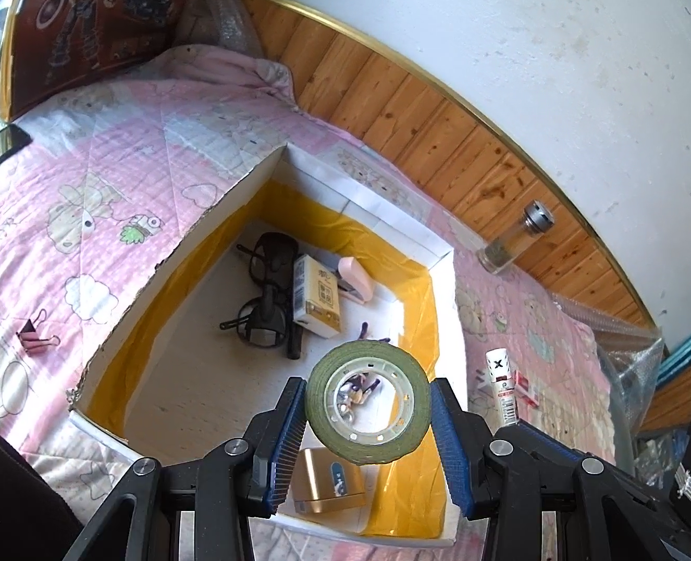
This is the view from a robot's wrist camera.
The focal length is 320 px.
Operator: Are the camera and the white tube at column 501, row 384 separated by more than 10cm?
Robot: yes
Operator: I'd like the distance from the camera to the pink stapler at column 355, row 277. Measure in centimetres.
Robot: 37.2
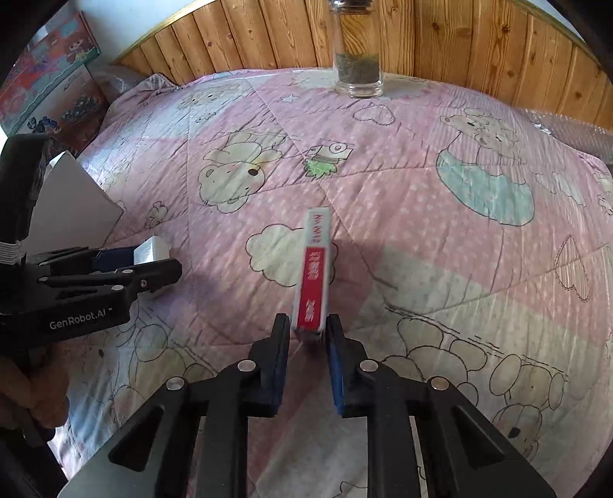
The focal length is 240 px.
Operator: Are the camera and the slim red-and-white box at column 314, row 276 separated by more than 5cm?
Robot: yes
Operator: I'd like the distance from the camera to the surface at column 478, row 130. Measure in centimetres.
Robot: 19.5
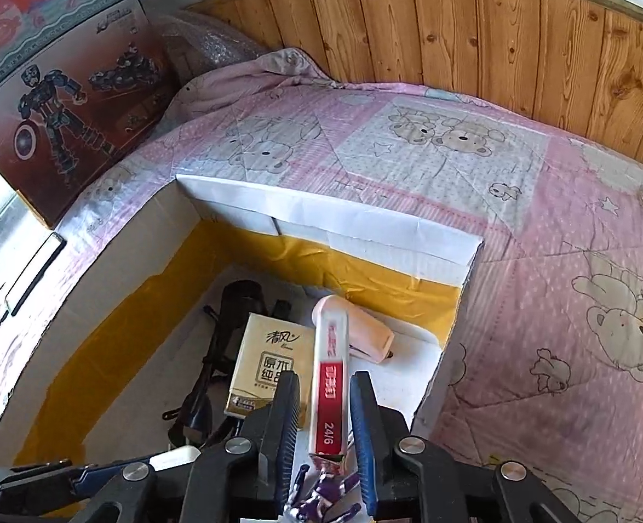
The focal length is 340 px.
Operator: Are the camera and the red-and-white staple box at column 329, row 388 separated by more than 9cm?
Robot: yes
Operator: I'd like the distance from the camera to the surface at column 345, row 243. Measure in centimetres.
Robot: 19.9
